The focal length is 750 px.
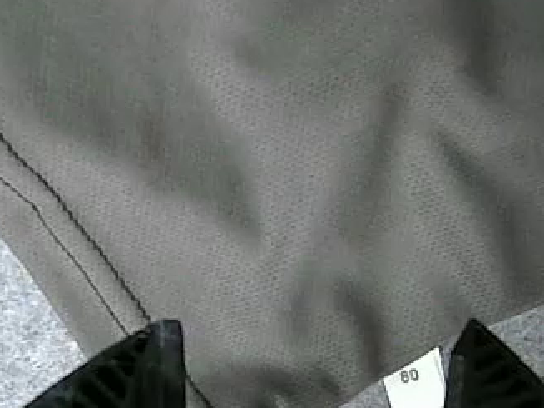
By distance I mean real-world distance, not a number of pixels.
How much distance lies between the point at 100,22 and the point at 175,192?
0.043 meters

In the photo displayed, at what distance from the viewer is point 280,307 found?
0.642ft

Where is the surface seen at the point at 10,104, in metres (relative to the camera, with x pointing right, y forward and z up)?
(-0.060, 0.170, 0.023)

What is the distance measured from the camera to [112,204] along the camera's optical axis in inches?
7.14

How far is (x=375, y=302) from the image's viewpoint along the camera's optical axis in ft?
0.644

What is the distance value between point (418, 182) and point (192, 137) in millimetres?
55

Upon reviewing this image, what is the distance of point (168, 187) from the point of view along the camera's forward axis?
0.181 metres

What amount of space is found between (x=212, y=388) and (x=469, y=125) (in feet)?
0.315

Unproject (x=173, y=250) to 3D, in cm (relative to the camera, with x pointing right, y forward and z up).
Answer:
(-2.5, 18.7, -1.2)

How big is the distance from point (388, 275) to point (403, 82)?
0.049 m

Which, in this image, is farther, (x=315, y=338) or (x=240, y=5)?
(x=315, y=338)

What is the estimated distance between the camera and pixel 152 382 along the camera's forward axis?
11.8 centimetres

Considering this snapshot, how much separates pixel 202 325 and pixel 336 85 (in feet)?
0.233

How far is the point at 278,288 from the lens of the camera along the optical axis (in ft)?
0.634

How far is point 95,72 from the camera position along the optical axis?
0.169m

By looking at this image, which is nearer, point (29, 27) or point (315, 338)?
point (29, 27)

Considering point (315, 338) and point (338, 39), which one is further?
point (315, 338)

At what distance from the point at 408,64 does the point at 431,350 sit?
0.078 meters

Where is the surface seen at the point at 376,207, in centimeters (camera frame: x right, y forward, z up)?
(2.5, 18.6, -0.1)

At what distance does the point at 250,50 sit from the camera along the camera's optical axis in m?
0.169

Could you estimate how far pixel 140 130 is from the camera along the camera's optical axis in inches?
6.87
